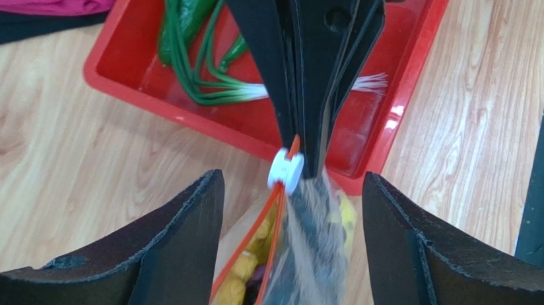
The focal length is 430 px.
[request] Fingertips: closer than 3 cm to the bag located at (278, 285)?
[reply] No
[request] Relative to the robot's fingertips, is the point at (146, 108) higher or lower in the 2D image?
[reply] Higher
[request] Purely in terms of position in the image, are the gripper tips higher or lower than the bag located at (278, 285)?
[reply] Higher
